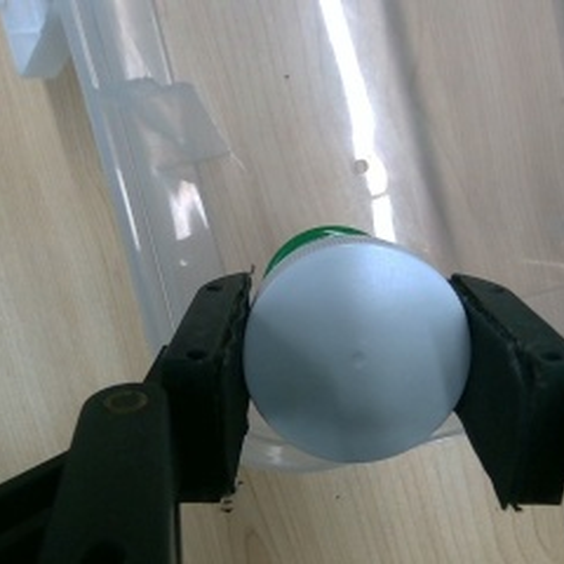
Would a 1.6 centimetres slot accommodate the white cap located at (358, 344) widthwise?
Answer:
Nope
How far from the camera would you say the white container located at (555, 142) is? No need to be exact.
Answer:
~22 centimetres
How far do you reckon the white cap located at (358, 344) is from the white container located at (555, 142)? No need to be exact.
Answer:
~18 centimetres
